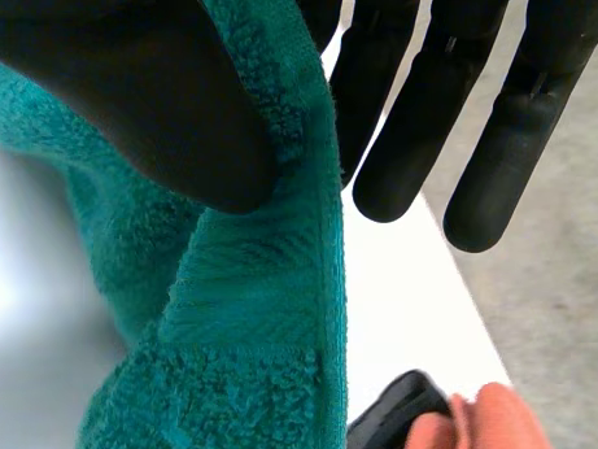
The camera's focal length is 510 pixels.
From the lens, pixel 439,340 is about 23.7 inches away.
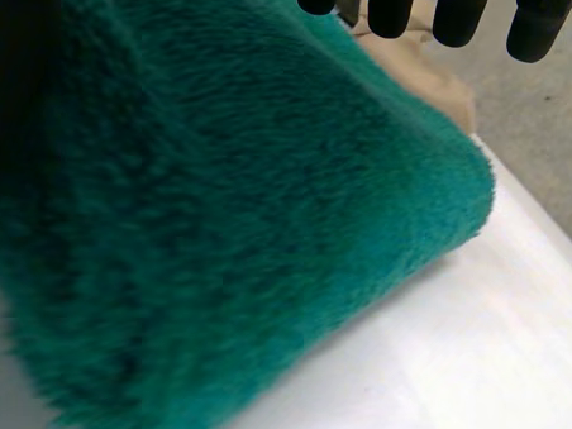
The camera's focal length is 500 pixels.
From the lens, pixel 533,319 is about 10.4 inches away.
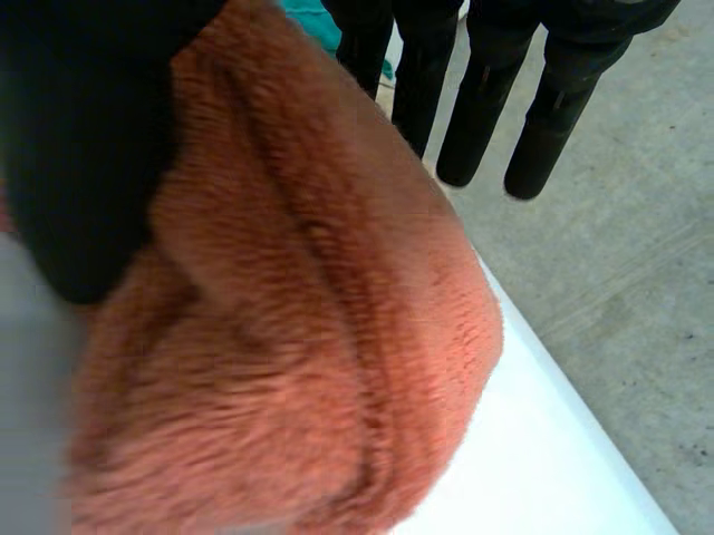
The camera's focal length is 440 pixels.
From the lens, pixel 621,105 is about 25.5 inches away.
